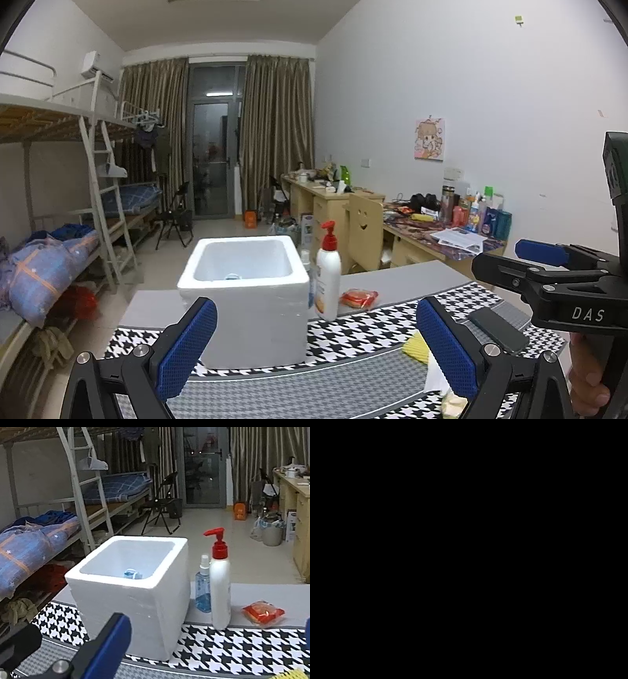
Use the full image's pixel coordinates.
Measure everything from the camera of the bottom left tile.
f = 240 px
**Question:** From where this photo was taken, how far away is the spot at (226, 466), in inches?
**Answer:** Maybe 144.3 inches.

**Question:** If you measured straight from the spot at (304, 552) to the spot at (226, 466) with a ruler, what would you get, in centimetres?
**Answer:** 244.9 centimetres or so.

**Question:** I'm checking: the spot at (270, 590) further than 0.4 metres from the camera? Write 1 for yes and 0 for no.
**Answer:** 1

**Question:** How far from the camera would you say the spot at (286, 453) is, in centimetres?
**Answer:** It's about 307.9 centimetres away.

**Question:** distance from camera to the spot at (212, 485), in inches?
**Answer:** Looks like 152.6 inches.

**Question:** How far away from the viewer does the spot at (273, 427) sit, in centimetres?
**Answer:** It's 299.6 centimetres away.

